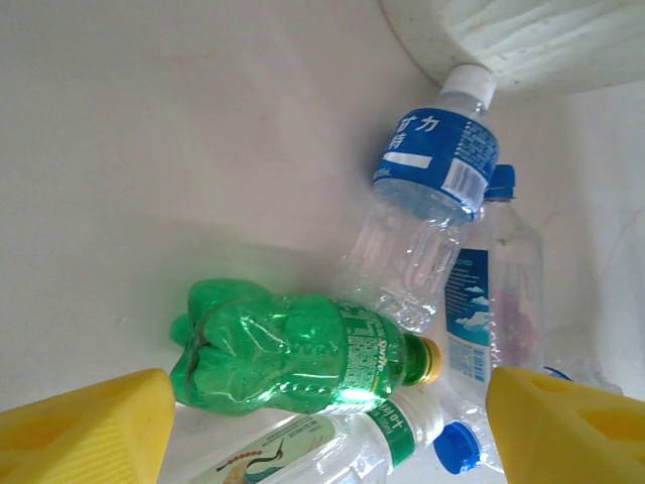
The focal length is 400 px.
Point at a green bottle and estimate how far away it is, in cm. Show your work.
Location: (312, 353)
Endpoints: (305, 295), (305, 412)
Size in the image = 412 − 295 = 117 px
Actual size ≈ 5.5 cm
Distance from the camera = focal length × actual size ÷ size in the image = 400 × 5.5 ÷ 117 = 18.8 cm
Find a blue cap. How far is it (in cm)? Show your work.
Location: (458, 449)
Endpoints: (438, 457), (476, 438)
Size in the image = √((476 − 438)² + (457 − 438)²) = 42 px
Actual size ≈ 3.0 cm
Distance from the camera = focal length × actual size ÷ size in the image = 400 × 3.0 ÷ 42 = 28.6 cm
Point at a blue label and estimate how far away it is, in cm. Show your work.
Location: (441, 150)
Endpoints: (391, 138), (492, 173)
Size in the image = √((492 − 391)² + (173 − 138)²) = 107 px
Actual size ≈ 5.9 cm
Distance from the camera = focal length × actual size ÷ size in the image = 400 × 5.9 ÷ 107 = 22.1 cm
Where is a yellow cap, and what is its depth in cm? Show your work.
Location: (435, 360)
Endpoints: (430, 382), (431, 340)
Size in the image = √((431 − 430)² + (382 − 340)²) = 42 px
Actual size ≈ 2.6 cm
Distance from the camera = focal length × actual size ÷ size in the image = 400 × 2.6 ÷ 42 = 24.8 cm
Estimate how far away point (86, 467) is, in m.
0.063
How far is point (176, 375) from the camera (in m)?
0.169
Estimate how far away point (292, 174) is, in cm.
23.2
